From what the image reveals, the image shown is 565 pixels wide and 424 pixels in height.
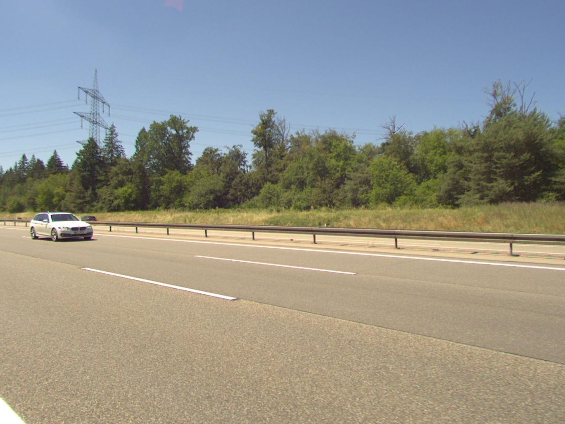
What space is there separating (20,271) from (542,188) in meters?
50.7

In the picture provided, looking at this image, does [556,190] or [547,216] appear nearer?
[547,216]

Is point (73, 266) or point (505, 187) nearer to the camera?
point (73, 266)

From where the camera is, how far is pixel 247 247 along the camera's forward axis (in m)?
17.8

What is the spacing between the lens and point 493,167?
160 feet

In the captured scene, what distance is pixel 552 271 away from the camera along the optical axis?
9997 millimetres

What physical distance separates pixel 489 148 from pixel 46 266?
50.2 metres

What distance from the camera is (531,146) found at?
47330 mm

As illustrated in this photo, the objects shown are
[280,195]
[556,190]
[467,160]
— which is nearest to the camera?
[556,190]

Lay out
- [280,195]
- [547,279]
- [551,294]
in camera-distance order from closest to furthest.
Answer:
[551,294]
[547,279]
[280,195]

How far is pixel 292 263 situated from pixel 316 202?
54.4 meters

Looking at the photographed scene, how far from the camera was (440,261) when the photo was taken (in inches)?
480

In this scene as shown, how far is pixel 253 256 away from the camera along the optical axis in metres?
13.9

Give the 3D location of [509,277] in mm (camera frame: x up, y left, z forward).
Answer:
(-1364, -4881, 9292)

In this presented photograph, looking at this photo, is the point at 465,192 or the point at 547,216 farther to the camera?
the point at 465,192

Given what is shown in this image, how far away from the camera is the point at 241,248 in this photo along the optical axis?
680 inches

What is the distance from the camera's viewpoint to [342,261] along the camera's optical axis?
12.6 m

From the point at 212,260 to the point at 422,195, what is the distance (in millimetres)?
56080

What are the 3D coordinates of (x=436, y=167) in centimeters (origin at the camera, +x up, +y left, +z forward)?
(711, -2520, 7025)

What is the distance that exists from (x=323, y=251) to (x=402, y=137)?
66.8 metres

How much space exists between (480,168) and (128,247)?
44316mm

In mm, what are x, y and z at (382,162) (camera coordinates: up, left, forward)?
(7061, -14572, 62199)

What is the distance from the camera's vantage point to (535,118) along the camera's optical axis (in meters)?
48.7
